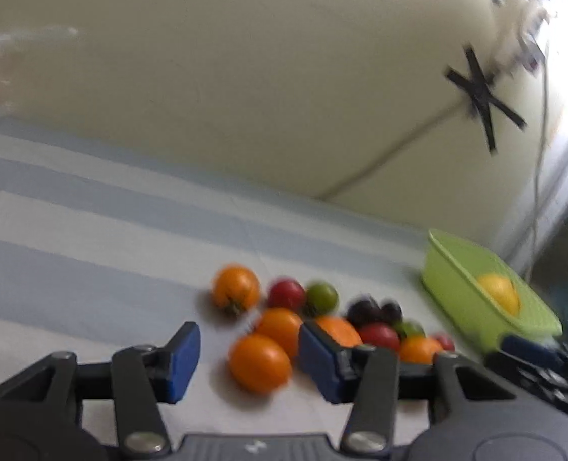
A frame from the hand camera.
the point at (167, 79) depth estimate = 39.1 centimeters
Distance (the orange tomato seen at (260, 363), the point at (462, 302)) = 26.1 centimeters
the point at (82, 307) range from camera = 18.4 centimeters
